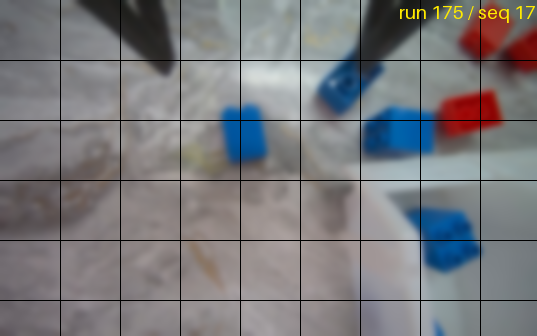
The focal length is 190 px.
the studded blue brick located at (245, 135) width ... 3.1 cm
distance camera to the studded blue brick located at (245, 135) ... 15.3 cm
